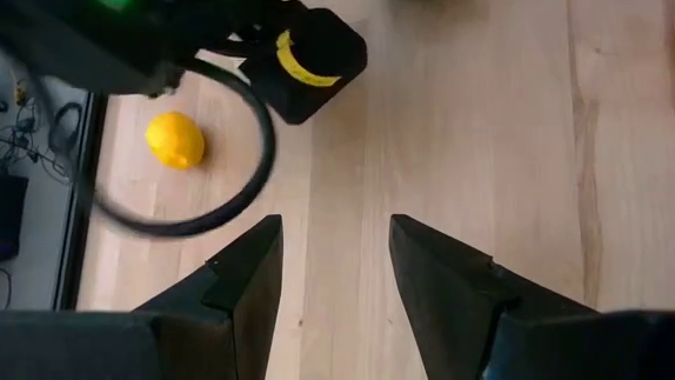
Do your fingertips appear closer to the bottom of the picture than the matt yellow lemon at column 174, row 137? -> Yes.
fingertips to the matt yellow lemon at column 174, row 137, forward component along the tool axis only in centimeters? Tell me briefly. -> 24.9cm more.
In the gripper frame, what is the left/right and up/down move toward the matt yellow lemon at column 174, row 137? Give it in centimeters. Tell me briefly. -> Go 13.0cm to the left and 3.5cm down.
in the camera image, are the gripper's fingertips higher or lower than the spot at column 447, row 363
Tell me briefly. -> The gripper's fingertips are higher in the camera image.
